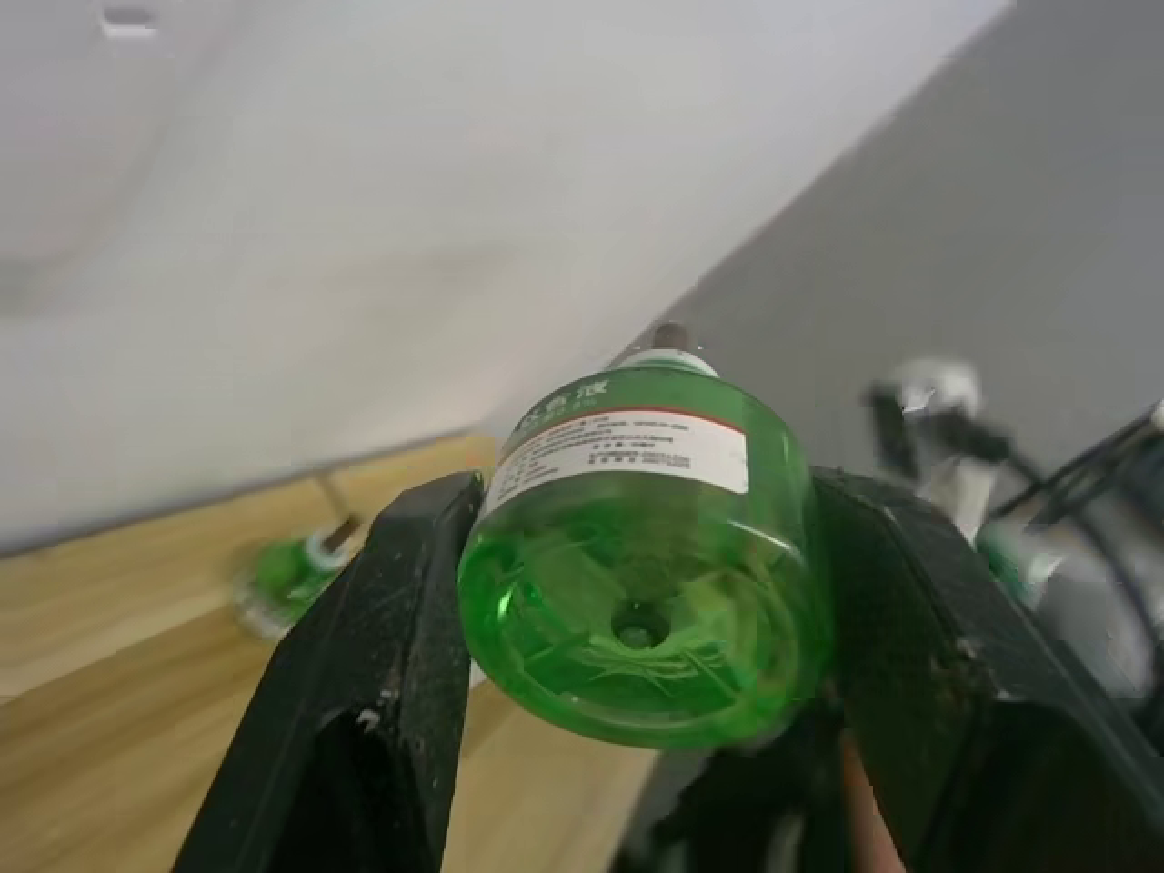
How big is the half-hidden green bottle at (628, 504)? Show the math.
True size ≈ 4.9 cm
Edges: (606, 371), (669, 746)
Size in pixels = √((669 - 606)² + (746 - 371)²) = 380 px
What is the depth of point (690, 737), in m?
0.090
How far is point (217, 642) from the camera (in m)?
0.325
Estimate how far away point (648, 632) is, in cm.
8.0
